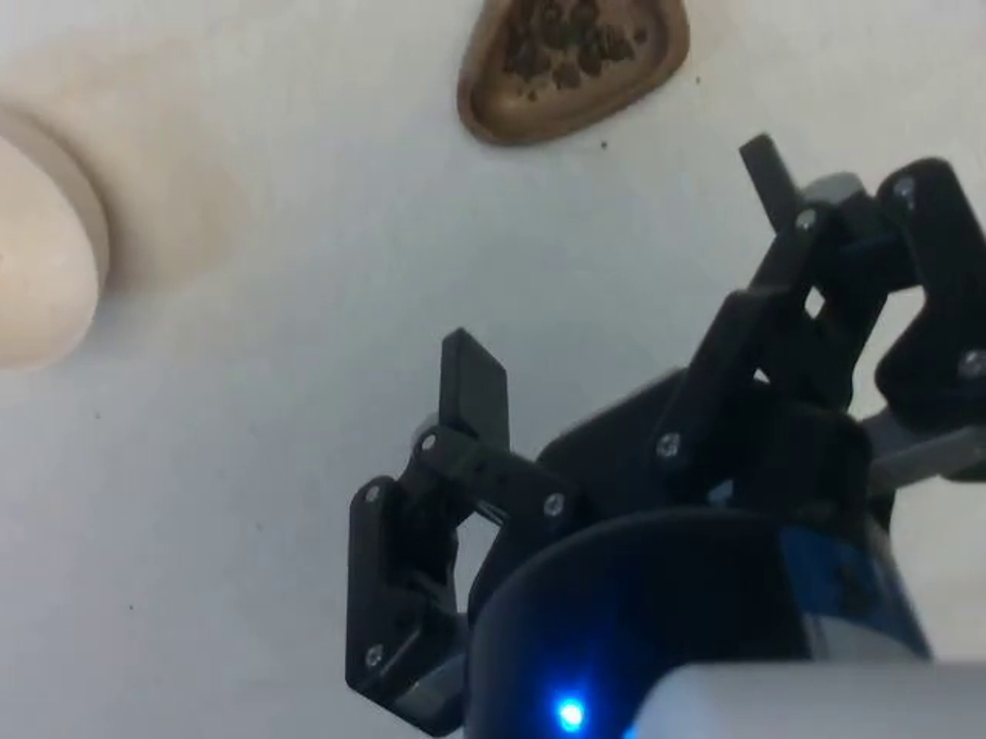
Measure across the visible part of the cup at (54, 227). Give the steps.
Physical span ≈ 9.4 cm
Opposite edges: (54, 140), (54, 361)
Apparent span = 361 - 140 = 221 px
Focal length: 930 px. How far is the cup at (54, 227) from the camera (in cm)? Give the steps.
Distance = focal length * physical span / apparent span = 930 * 9.4 / 221 = 39.6 cm
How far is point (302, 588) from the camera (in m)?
0.567
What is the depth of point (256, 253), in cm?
44.1
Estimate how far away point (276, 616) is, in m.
0.582
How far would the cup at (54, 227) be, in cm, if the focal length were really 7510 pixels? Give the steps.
Distance = focal length * physical span / apparent span = 7510 * 9.4 / 221 = 319.4 cm
